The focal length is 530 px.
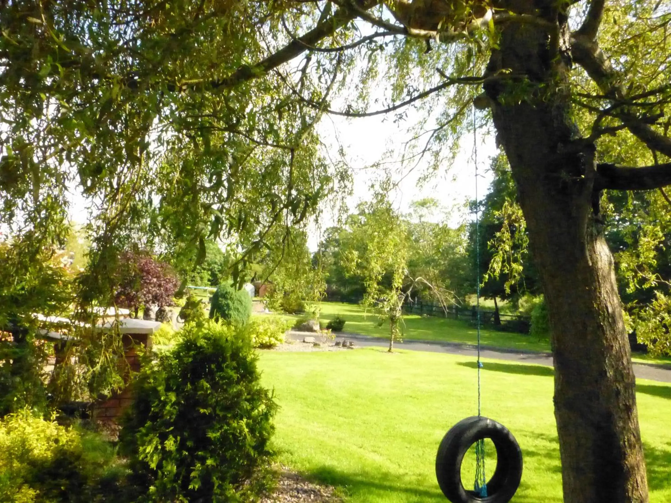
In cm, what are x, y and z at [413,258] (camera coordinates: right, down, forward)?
(217, 21, 1477)

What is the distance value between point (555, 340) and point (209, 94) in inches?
100

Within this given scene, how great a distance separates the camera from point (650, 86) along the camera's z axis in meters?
5.01

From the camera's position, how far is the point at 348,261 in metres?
5.86

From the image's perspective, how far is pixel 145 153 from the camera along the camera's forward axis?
3.34m

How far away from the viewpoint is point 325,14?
9.30 ft

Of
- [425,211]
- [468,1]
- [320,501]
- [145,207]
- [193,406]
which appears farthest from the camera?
[425,211]

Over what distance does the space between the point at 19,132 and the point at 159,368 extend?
242 centimetres

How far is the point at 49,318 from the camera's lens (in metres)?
5.20

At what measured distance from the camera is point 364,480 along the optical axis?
5684mm

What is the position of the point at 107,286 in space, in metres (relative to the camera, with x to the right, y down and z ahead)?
(-1.51, 0.23, 3.52)

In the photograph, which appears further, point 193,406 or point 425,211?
point 425,211

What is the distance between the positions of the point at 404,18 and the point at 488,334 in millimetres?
26780

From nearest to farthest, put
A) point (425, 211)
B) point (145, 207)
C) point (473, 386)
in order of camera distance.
1. point (145, 207)
2. point (425, 211)
3. point (473, 386)

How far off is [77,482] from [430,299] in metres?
25.1

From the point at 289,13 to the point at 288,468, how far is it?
4.66 m

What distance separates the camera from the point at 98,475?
4090 millimetres

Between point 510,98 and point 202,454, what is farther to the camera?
point 202,454

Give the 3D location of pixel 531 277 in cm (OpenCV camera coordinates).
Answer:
(976, 128, 2647)

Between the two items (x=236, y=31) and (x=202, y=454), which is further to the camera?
(x=202, y=454)

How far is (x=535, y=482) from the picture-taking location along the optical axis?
19.6 ft

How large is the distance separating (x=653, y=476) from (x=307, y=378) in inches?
258

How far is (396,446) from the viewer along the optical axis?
6.97 metres
